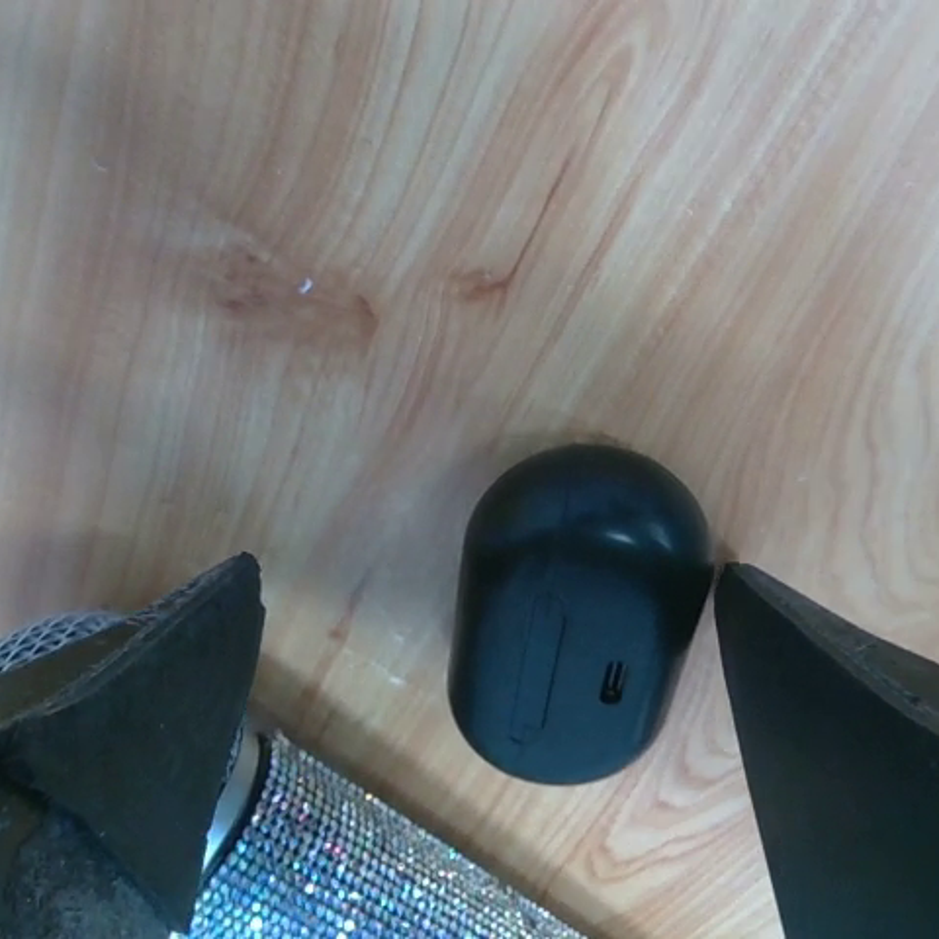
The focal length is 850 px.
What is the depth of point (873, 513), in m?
0.142
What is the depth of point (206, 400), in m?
0.140
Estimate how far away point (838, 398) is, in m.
0.132
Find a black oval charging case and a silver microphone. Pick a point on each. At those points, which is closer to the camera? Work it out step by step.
Black oval charging case: pixel (587, 542), depth ≈ 12.3 cm
Silver microphone: pixel (327, 869), depth ≈ 15.3 cm
Comparison: 12.3 < 15.3
Answer: black oval charging case
